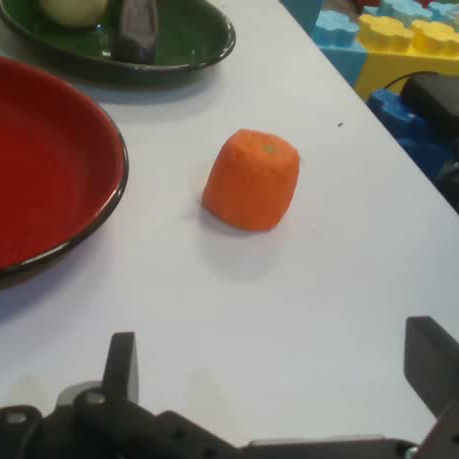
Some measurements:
the orange toy fruit at [252, 180] breadth: 6 centimeters
which farther the green plate at [185, 45] or the purple eggplant at [134, 29]: the green plate
the purple eggplant at [134, 29] to the green plate at [185, 45] straight line: 9 centimeters
